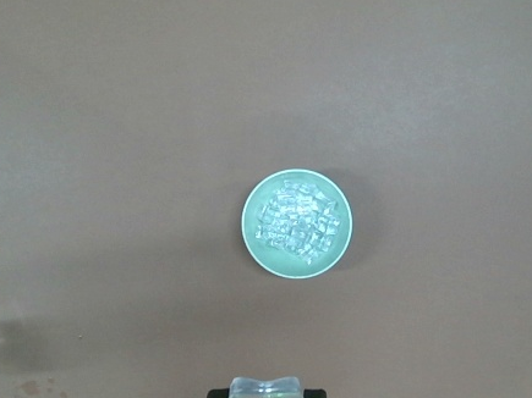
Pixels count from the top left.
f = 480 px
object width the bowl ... 13.5 centimetres.
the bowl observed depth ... 60.0 centimetres.
